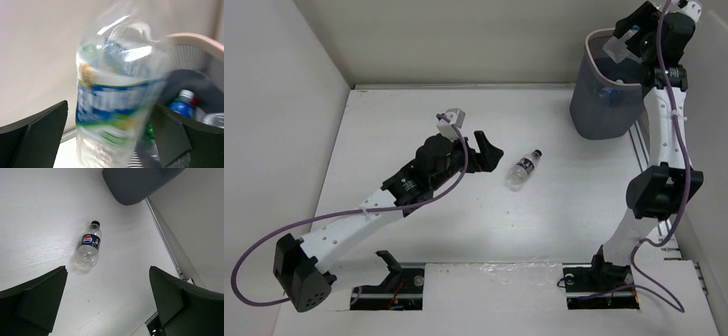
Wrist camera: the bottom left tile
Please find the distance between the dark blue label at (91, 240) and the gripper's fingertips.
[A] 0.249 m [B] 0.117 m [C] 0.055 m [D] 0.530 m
[A]
